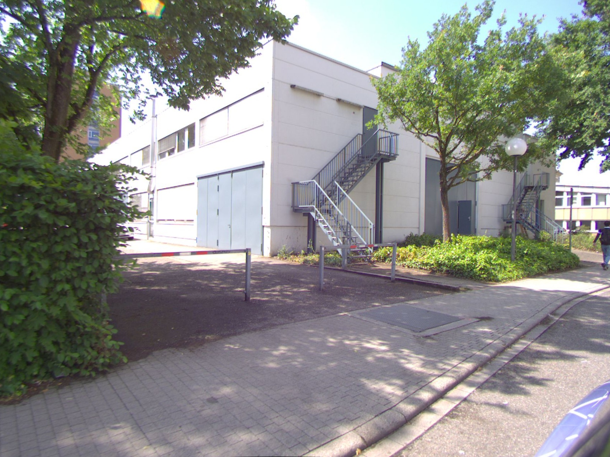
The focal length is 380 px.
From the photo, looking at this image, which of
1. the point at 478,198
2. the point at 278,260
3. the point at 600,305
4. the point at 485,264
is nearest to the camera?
the point at 600,305

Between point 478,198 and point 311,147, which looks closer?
point 311,147

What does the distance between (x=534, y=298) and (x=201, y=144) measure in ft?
50.2

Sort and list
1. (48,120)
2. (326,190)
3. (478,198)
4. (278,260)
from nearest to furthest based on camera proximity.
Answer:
(48,120) < (278,260) < (326,190) < (478,198)

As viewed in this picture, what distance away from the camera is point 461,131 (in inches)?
445

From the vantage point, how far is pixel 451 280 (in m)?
9.83

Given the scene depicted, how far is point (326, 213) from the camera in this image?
15.6 m

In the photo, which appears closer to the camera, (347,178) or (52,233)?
(52,233)

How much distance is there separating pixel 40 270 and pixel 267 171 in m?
11.1

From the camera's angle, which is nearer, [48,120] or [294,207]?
[48,120]

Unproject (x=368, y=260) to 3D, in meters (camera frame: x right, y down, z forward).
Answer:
(2.08, 1.00, 12.65)

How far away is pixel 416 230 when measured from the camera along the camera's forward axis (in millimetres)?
20039

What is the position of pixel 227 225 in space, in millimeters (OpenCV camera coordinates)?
(-3370, -138, 16194)

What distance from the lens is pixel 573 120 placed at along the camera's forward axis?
72.9ft

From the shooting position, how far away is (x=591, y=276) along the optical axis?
1161 centimetres

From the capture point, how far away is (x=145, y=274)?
28.9ft

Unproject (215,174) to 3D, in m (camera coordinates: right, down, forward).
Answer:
(-4.11, -2.39, 17.01)

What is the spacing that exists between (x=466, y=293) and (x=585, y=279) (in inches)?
194

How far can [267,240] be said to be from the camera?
1403 centimetres

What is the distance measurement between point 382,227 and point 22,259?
1496 cm

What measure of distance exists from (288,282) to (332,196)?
19.9ft

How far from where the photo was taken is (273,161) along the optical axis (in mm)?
13849

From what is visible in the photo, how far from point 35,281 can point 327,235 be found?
42.7 feet
